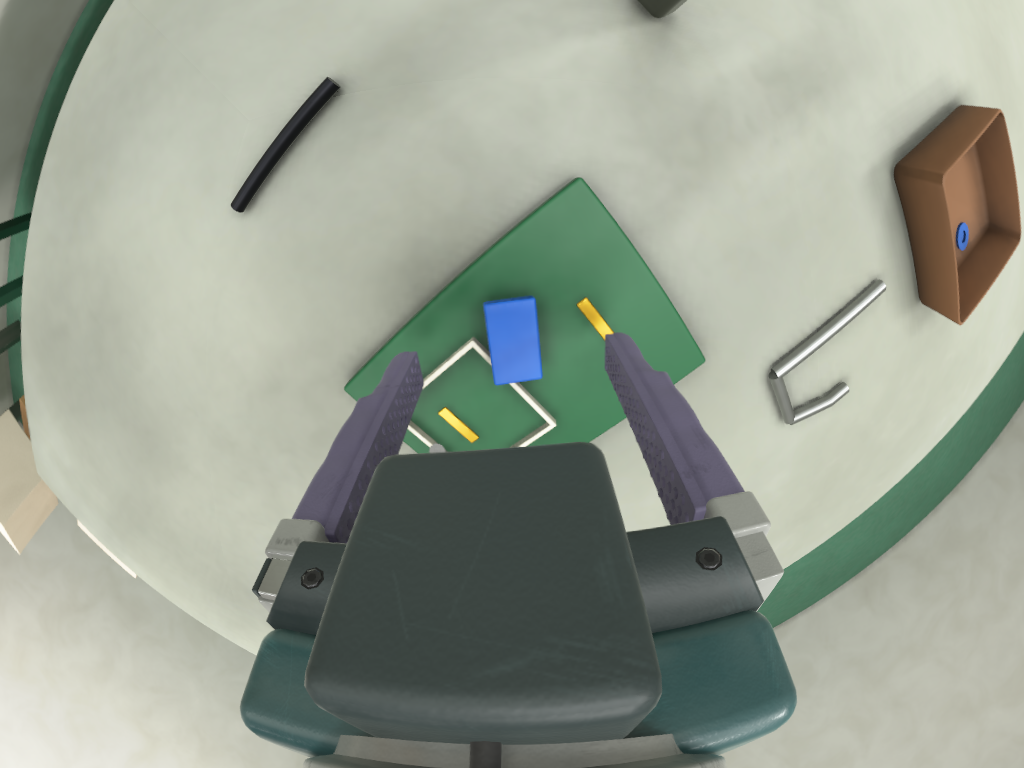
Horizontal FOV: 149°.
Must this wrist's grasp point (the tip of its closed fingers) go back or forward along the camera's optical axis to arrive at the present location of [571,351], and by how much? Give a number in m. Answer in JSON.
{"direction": "forward", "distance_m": 0.043}

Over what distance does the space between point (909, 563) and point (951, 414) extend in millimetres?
3379

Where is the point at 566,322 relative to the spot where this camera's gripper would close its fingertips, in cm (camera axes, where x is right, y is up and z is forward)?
(2.9, 2.2, 3.4)

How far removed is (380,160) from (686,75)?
16.7 centimetres

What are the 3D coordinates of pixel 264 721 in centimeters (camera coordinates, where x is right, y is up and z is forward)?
(-3.5, -4.7, 3.2)

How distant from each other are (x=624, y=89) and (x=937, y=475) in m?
3.447

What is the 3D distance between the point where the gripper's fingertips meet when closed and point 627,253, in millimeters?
82

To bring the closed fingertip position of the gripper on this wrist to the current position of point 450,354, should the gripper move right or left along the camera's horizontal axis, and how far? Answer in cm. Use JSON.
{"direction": "left", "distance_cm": 3.4}

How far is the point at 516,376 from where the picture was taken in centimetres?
20.3

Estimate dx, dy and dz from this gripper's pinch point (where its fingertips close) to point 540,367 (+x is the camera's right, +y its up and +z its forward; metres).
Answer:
(0.015, -0.002, 0.035)

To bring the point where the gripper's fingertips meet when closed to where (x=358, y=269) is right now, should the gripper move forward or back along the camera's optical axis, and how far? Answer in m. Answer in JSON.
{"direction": "forward", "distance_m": 0.030}

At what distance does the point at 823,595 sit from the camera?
216.3 centimetres

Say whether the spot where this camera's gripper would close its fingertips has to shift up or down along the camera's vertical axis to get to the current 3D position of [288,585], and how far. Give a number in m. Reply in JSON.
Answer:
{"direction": "down", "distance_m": 0.046}

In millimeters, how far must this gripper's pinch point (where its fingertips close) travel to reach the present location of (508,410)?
67

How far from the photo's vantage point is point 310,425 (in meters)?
0.250

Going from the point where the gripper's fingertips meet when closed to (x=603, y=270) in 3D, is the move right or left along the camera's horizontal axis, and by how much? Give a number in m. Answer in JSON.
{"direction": "right", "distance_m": 0.046}

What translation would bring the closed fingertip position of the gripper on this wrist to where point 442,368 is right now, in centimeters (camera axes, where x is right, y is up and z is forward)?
(-3.8, -0.2, 4.1)

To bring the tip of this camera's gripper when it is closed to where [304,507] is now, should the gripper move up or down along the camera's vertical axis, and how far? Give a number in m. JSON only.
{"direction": "down", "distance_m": 0.042}

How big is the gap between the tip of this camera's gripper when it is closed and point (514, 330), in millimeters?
30

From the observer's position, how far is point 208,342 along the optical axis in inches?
8.53
